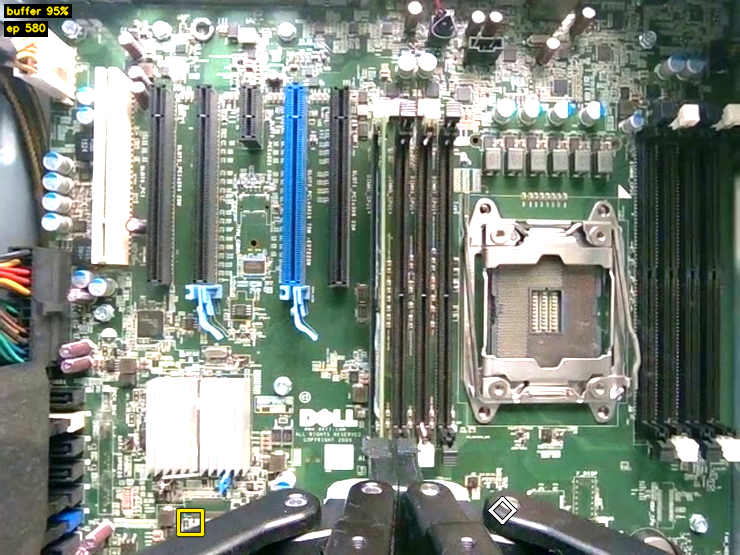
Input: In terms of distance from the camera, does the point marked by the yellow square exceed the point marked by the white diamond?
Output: Yes
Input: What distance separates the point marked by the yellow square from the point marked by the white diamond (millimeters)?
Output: 177
